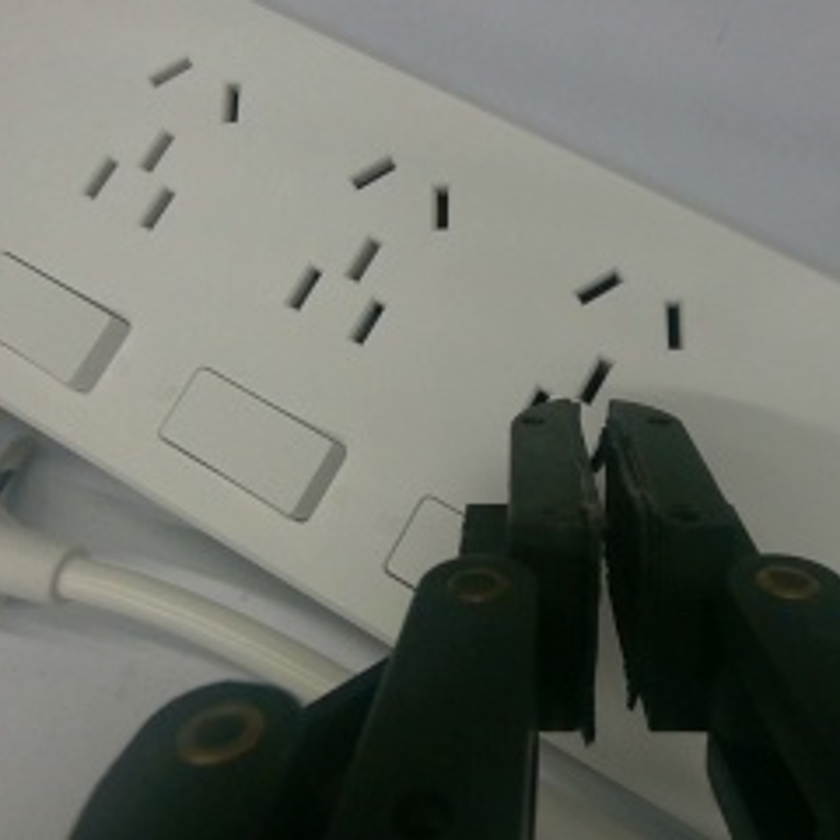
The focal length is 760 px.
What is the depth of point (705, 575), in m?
0.070
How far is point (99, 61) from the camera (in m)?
0.138
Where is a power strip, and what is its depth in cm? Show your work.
Position in the image: (260, 267)
Endpoints: (340, 612), (562, 152)
Span in pixels = sqrt((562 - 340)**2 + (612 - 152)**2) = 511 px
Physical span ~ 8.3 cm
Distance from the camera = focal length * physical span / span in pixels = 760 * 8.3 / 511 = 12.3 cm
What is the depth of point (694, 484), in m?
0.075
